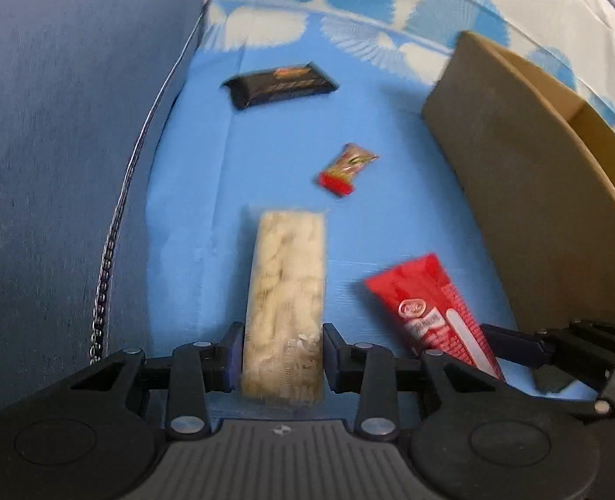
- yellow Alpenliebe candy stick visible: No.
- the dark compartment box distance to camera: Not in view.
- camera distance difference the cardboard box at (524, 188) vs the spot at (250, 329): 87 mm.
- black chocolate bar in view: Yes.
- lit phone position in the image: Not in view.
